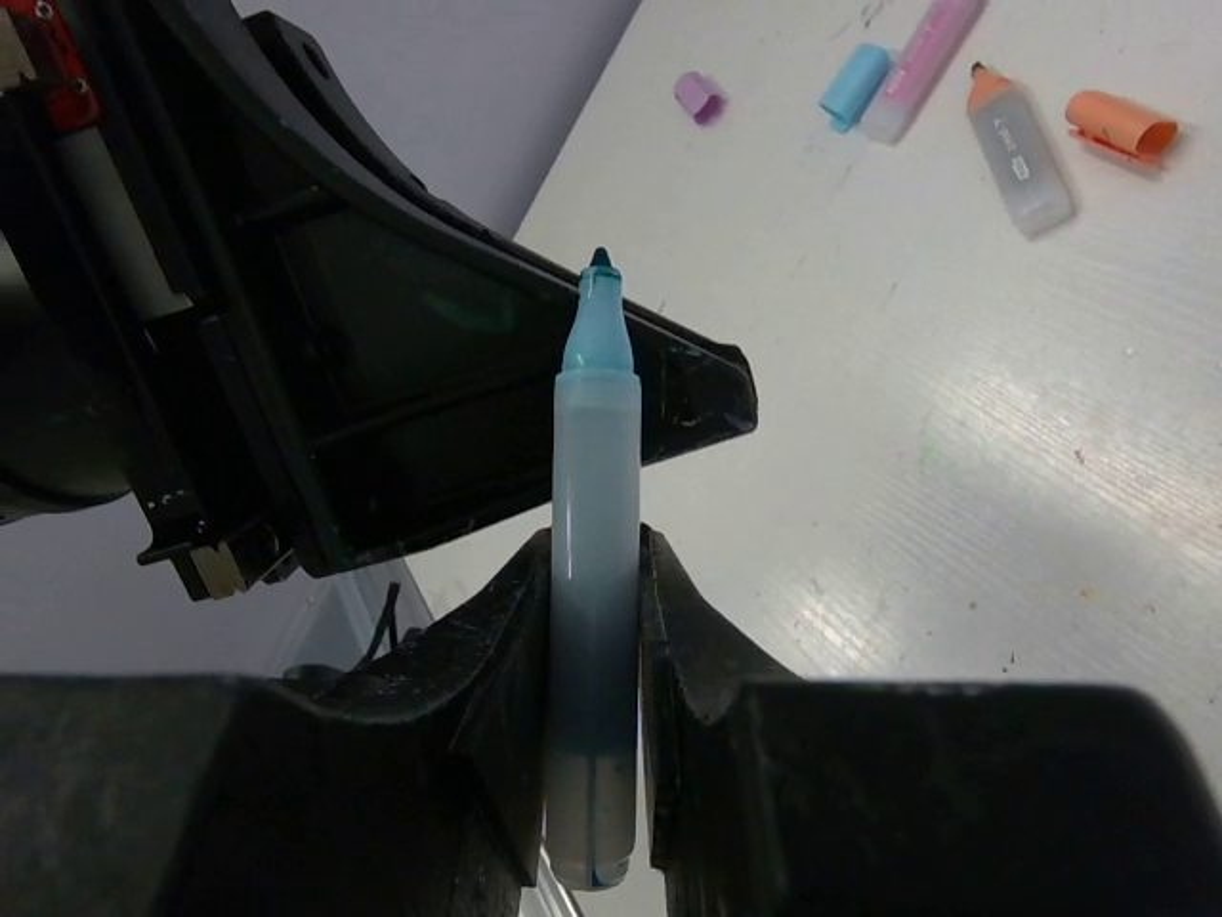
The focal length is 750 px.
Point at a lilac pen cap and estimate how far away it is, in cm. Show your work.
Location: (697, 94)
Edge pixels: (680, 77), (718, 115)
Span in pixels = sqrt((718 - 680)^2 + (115 - 77)^2) = 54 px
Physical span: about 3.8 cm
Depth = focal length * physical span / span in pixels = 750 * 3.8 / 54 = 52.8 cm
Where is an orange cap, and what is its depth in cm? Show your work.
Location: (1110, 123)
Edge pixels: (1070, 105), (1166, 147)
Span in pixels = sqrt((1166 - 1070)^2 + (147 - 105)^2) = 105 px
Physical span: about 4.2 cm
Depth = focal length * physical span / span in pixels = 750 * 4.2 / 105 = 30.0 cm
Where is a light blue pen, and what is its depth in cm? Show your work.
Location: (596, 459)
Edge pixels: (552, 568), (636, 570)
Span in pixels = sqrt((636 - 552)^2 + (570 - 568)^2) = 84 px
Physical span: about 1.4 cm
Depth = focal length * physical span / span in pixels = 750 * 1.4 / 84 = 12.5 cm
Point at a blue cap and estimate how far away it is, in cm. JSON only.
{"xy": [867, 67], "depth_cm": 41.6}
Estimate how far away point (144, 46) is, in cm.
10.7
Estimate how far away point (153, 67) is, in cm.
10.7
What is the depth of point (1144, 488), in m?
0.288
